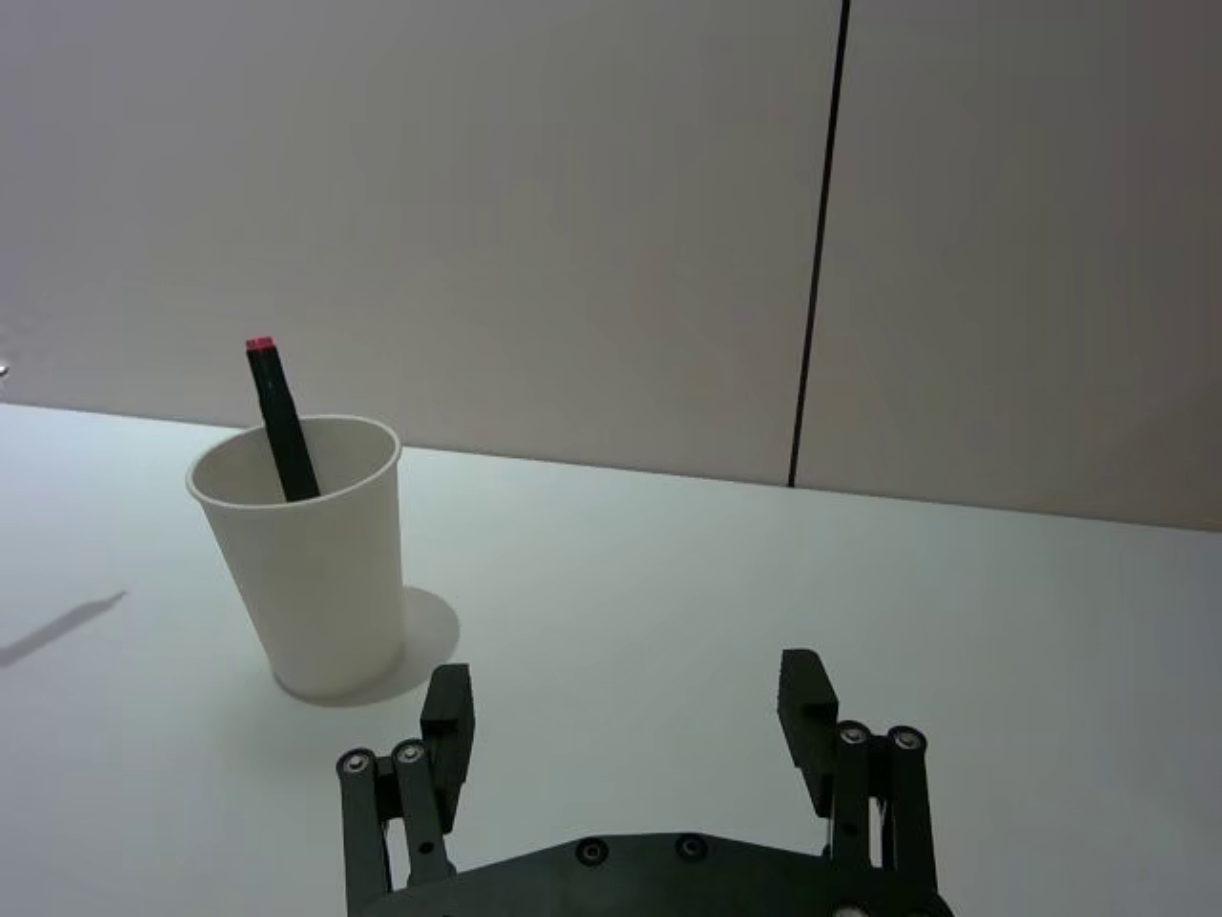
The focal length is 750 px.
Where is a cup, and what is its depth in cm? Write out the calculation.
Pixel: (316, 564)
Endpoints: (238, 588), (398, 515)
Size in the image = sqrt((398 - 238)^2 + (588 - 515)^2) = 176 px
Real size ≈ 7.4 cm
Distance = focal length * real size / size in the image = 750 * 7.4 / 176 = 31.5 cm
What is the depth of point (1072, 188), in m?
0.396
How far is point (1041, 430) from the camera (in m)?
0.458
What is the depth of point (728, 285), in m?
0.471
